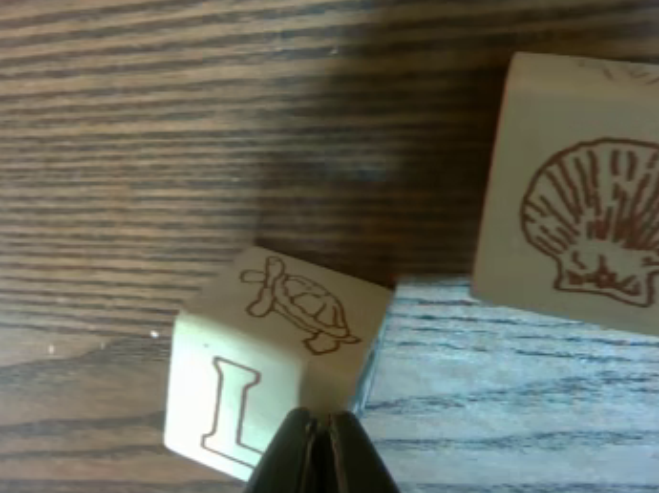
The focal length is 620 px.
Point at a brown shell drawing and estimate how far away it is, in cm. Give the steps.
Location: (619, 211)
Opposite edges: (603, 295), (634, 141)
Apparent span = √((634 − 603)² + (295 − 141)²) = 157 px
Real span ≈ 1.9 cm
Distance = focal length × real span / apparent span = 620 × 1.9 / 157 = 7.5 cm
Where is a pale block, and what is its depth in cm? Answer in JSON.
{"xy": [640, 161], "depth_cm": 6.9}
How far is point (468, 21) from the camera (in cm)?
9.8
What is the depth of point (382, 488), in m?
0.068
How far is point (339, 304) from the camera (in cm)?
11.2
